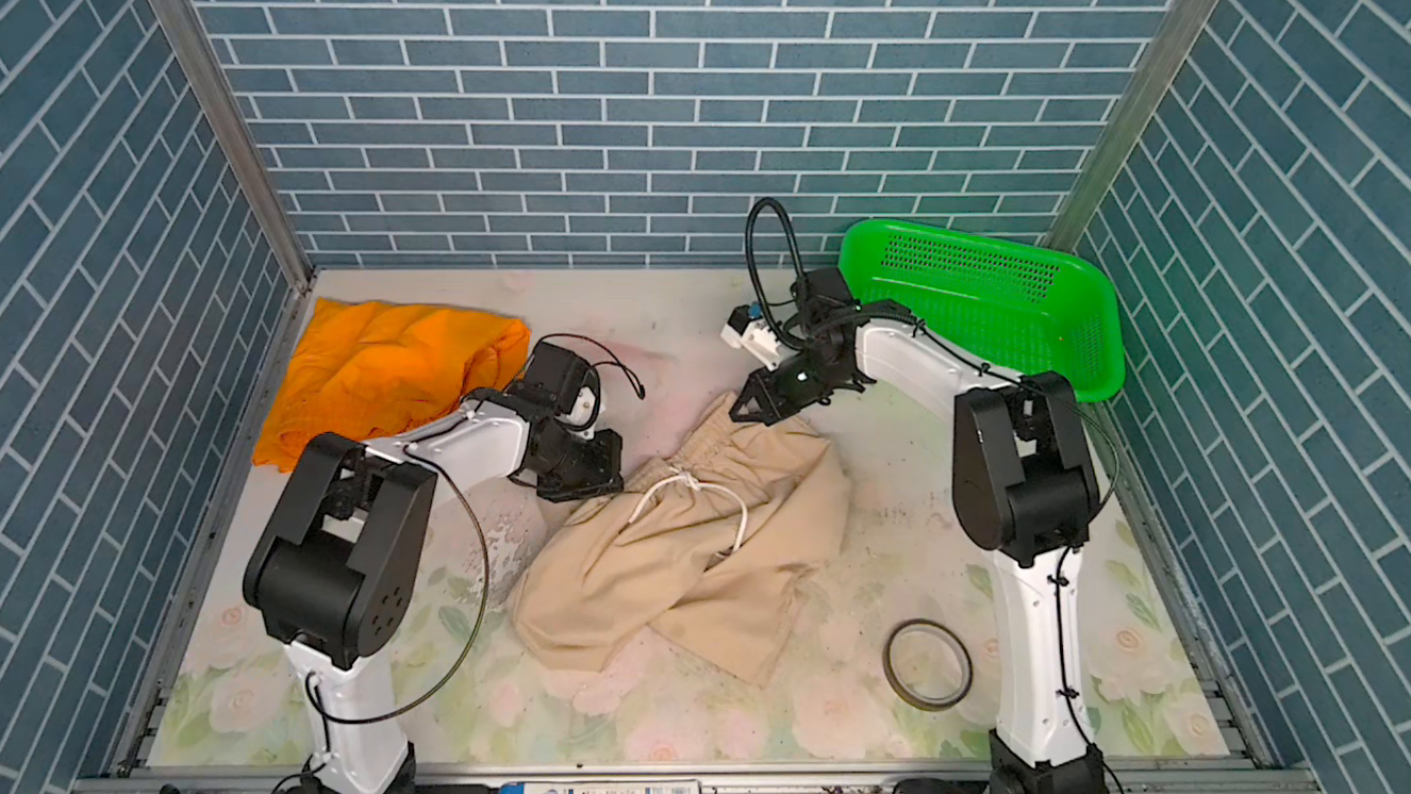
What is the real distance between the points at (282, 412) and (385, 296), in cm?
26.4
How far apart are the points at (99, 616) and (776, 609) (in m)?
0.719
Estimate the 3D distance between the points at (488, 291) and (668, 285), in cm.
28.4
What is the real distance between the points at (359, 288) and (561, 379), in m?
0.584
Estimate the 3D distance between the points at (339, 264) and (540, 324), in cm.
37.8
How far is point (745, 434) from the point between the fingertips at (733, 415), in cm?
3.2
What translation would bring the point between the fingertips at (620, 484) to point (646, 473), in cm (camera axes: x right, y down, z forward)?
3.2, -1.5, -0.1
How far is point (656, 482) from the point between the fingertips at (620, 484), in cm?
5.2
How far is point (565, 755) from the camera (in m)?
0.799
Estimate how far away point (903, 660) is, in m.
0.854
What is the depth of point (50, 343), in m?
0.754
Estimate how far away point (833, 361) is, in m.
0.852
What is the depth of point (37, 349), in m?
0.734
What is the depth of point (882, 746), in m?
0.805
